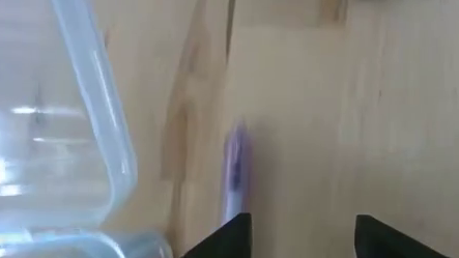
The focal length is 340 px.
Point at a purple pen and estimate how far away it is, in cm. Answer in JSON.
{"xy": [236, 144], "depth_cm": 12.9}
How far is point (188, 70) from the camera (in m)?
0.134
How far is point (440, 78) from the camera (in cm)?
11.6
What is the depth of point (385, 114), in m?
0.119
